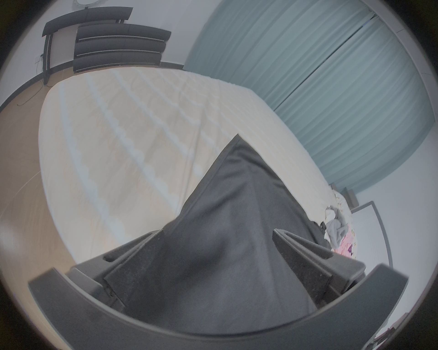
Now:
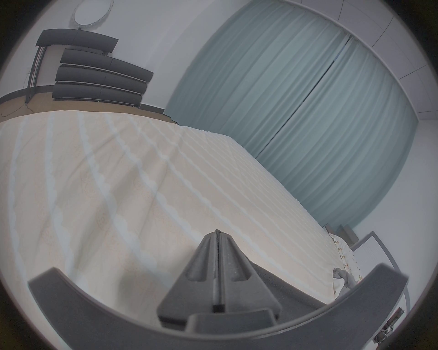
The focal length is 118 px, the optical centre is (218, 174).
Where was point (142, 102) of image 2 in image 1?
[161, 60]
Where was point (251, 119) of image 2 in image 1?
[270, 75]
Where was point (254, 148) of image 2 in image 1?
[273, 102]
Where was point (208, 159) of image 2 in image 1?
[238, 103]
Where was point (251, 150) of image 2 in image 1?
[270, 104]
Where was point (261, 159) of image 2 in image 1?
[279, 112]
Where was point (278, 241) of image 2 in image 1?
[283, 157]
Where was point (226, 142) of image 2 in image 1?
[248, 94]
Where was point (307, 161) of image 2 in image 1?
[320, 120]
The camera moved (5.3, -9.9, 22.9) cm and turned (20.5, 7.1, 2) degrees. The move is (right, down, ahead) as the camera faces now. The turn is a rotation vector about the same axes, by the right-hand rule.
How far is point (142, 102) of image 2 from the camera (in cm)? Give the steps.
In image 1: (161, 60)
Lens distortion: too large to triangulate
Estimated depth ≈ 145.4 cm
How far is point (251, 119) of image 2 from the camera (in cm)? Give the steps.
In image 1: (270, 75)
Lens distortion: too large to triangulate
Estimated depth ≈ 130.3 cm
